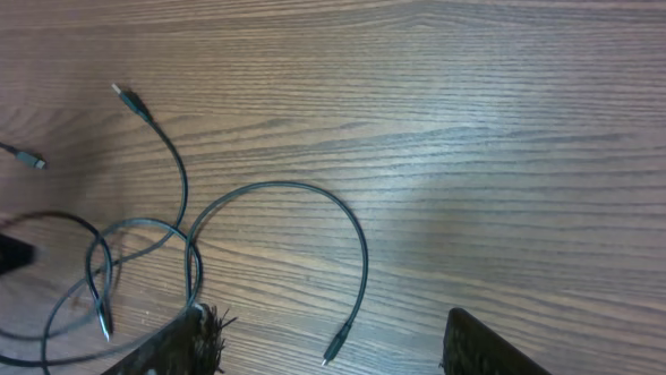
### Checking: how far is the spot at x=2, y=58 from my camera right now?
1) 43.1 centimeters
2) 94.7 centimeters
1

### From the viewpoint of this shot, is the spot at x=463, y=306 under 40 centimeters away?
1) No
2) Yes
2

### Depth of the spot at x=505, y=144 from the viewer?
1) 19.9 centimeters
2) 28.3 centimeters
2

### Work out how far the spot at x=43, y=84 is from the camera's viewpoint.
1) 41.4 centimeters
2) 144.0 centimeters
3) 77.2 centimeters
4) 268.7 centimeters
1

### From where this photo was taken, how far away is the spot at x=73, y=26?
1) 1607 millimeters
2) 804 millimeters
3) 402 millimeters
3

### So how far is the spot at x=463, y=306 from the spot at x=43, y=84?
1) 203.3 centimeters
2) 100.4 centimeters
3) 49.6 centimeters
3

